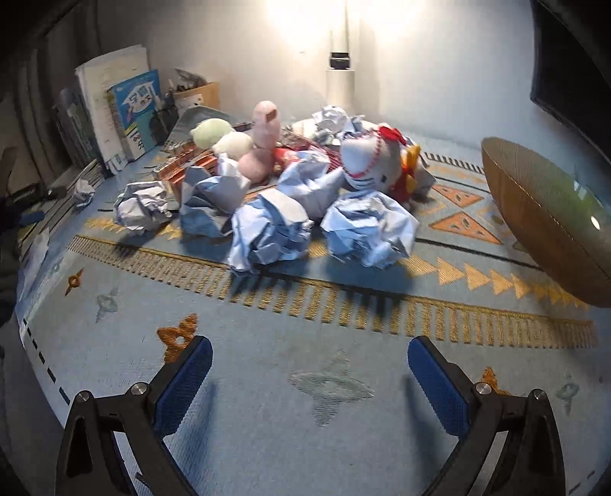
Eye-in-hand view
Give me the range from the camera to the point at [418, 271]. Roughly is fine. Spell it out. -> one hundred fifty-two millimetres
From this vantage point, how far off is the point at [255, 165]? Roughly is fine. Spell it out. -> two hundred twenty-six millimetres
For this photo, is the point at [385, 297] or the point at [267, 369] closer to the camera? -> the point at [267, 369]
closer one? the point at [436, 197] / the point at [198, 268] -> the point at [198, 268]
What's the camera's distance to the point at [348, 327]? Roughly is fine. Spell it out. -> one hundred twenty-nine millimetres
